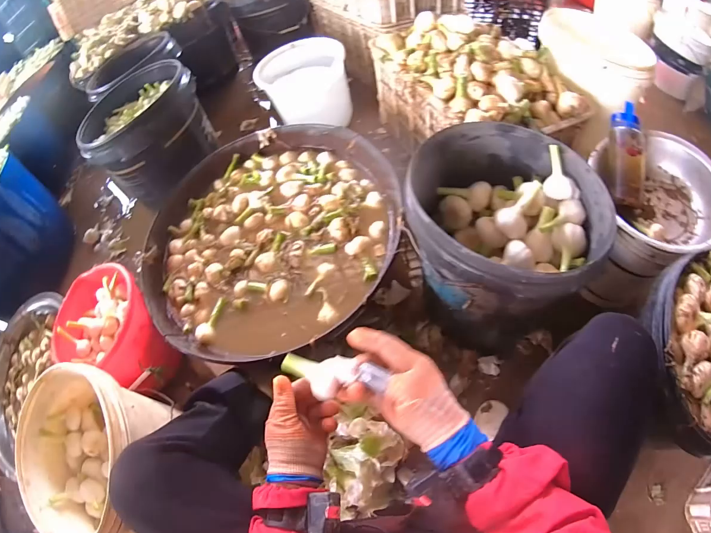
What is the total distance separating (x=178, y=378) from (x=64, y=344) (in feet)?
0.99

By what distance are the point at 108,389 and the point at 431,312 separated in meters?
0.64

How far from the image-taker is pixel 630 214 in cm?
61.9

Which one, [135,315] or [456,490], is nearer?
[456,490]

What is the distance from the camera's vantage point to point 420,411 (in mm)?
339

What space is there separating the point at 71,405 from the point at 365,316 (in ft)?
2.12

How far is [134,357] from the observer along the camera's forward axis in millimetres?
638

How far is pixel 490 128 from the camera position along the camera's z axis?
576 mm

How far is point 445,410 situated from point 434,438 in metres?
0.04

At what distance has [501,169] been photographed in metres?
0.64

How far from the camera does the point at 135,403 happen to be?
1.546ft

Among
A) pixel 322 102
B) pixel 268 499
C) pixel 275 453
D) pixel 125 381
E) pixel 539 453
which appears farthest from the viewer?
pixel 322 102

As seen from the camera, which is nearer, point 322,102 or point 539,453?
point 539,453

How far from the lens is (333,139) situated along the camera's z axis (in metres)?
0.88

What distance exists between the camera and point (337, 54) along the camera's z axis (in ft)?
3.16

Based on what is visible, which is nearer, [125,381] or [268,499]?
[268,499]

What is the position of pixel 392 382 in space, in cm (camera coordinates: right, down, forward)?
(3.8, 11.8, 36.2)

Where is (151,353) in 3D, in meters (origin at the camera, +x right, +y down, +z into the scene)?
(-0.437, 0.183, 0.686)

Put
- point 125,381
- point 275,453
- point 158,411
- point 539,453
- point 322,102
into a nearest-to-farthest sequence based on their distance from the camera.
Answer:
point 539,453 < point 275,453 < point 158,411 < point 125,381 < point 322,102

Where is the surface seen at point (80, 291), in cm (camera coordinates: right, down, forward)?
(-67.6, 5.1, 72.1)

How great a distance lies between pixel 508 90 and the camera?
64.4 cm

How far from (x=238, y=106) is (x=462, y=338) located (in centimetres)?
123.5

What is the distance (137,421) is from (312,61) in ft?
3.38
